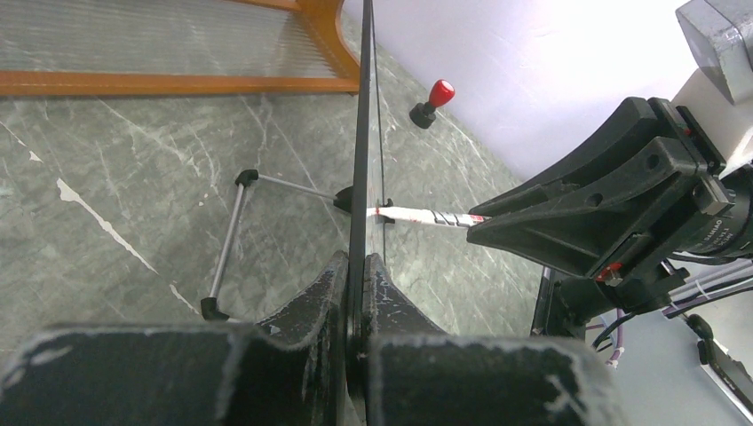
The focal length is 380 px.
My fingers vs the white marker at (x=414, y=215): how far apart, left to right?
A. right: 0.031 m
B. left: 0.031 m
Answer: A.
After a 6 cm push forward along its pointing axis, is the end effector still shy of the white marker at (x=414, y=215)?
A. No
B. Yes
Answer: B.
